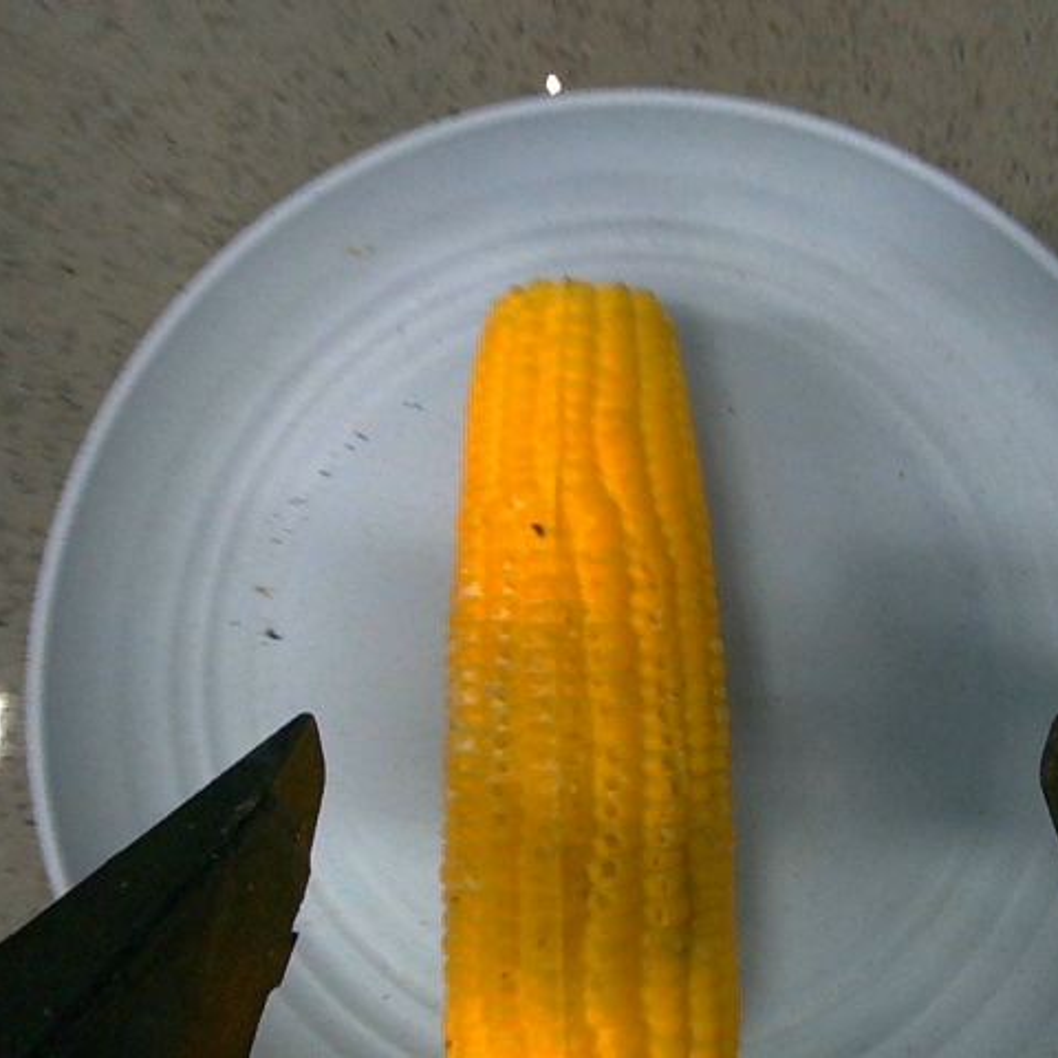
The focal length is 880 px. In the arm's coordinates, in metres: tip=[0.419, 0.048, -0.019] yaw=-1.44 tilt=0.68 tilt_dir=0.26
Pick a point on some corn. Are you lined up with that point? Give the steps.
Corn: pixel (587, 825)
Spot straight below the gripper: (665, 719)
Error right in the picture ≈ -0.011 m
Error up in the picture ≈ -0.016 m
Picture right, in the arm's axes = (cos(yaw), sin(yaw)) = (cos(-1.44), sin(-1.44)) = (0.130, -0.991)
Picture up, in the arm's axes = (-sin(yaw), cos(yaw)) = (0.991, 0.130)
Move = error right × picture right + error up × picture up = -0.011 × (0.130, -0.991) + (-0.016) × (0.991, 0.130) = (-0.017, 0.009) m
Goal = tip + move = (0.419, 0.048) + (-0.017, 0.009) = (0.402, 0.057) m
Length of the move = √((-0.017)² + 0.009²) = 0.019 m
Lined up (within 0.02 m)? 0.019 < 0.02, so yes
